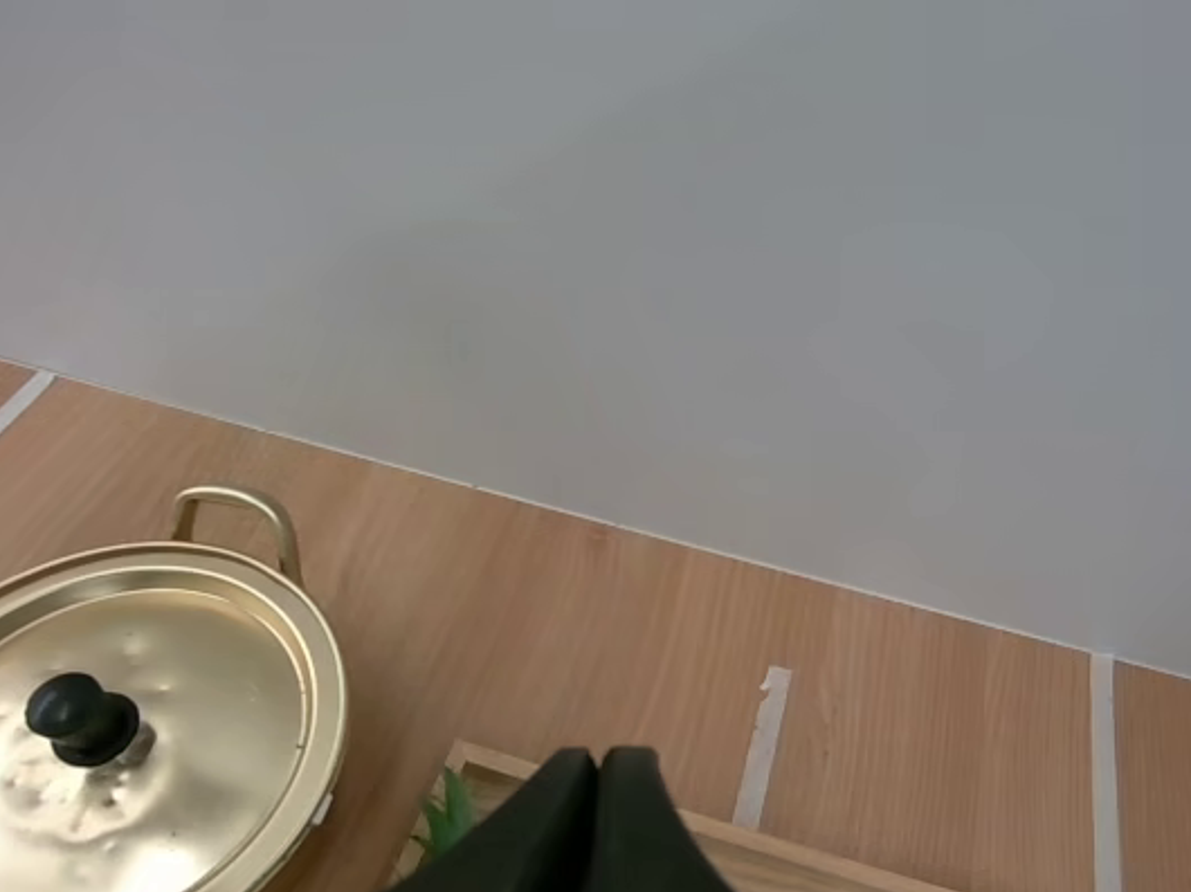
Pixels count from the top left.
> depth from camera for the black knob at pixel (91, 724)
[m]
Roughly 0.289 metres.
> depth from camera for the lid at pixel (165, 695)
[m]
Roughly 0.320 metres.
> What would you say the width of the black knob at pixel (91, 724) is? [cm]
Probably around 3.4 centimetres.
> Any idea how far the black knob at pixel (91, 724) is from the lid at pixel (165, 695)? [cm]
3.2 centimetres
